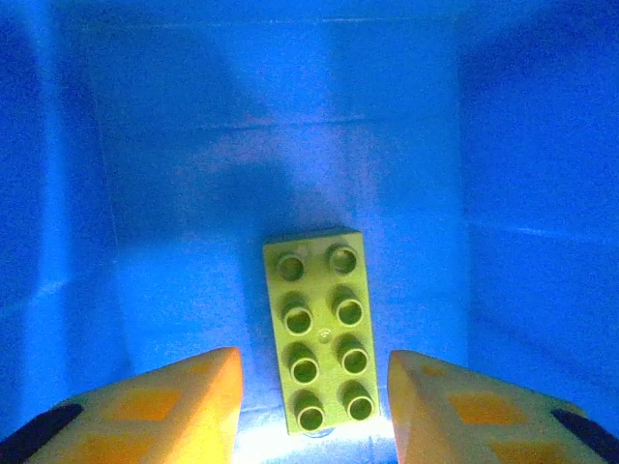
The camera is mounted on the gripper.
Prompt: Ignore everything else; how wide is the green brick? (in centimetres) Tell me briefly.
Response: Width-wise, the green brick comes in at 3.0 cm.

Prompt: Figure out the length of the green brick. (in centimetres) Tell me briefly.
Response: The object referred to as the green brick is roughly 6.2 cm long.

